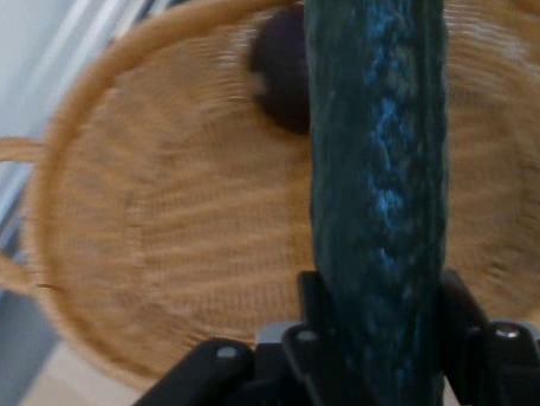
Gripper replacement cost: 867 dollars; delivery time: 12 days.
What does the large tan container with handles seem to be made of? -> It seems to be made of woven wicker or a similar material.
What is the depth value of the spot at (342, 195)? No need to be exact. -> 16 centimetres
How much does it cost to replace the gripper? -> Replacing the gripper costs 867 dollars.
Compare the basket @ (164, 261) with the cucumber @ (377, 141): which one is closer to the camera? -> The cucumber
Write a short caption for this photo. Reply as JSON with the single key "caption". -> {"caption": "A robot gripper holding a cucumber above a woven basket"}
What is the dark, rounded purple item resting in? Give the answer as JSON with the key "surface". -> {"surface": "a tan woven basket"}
